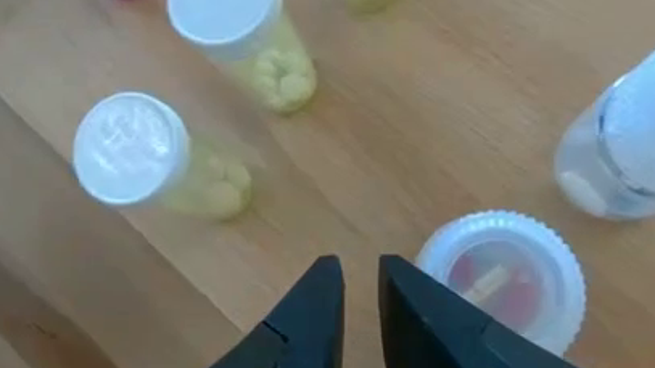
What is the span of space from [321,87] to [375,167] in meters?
0.033

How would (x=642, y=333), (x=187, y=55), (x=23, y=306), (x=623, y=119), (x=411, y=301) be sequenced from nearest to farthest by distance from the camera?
(x=411, y=301), (x=623, y=119), (x=642, y=333), (x=187, y=55), (x=23, y=306)

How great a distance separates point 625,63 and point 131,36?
0.167 metres

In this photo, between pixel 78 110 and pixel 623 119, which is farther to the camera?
pixel 78 110

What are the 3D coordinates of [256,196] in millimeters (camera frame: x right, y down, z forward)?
(-24, 4, 173)

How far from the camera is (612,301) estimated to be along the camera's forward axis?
0.151 meters

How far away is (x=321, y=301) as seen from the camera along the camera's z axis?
0.082 meters

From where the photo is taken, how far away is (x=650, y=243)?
0.151m

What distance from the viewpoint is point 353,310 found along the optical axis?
0.532 feet

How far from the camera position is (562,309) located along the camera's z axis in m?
0.102

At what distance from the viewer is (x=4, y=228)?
351mm

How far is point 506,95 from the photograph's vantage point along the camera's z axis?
0.540ft

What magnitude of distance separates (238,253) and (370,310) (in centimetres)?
4.7

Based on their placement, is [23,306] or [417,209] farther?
[23,306]

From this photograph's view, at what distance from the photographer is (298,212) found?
0.558 feet

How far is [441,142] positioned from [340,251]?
4.7cm

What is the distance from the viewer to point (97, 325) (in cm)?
32.9

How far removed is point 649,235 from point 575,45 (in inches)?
2.41

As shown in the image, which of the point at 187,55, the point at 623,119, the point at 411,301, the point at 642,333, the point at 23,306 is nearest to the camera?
the point at 411,301

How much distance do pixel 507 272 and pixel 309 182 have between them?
80mm

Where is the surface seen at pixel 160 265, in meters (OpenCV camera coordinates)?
(-0.107, 0.052, 0.329)

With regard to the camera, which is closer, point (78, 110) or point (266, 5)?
point (266, 5)

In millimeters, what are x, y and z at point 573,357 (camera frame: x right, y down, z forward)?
(71, 50, 150)
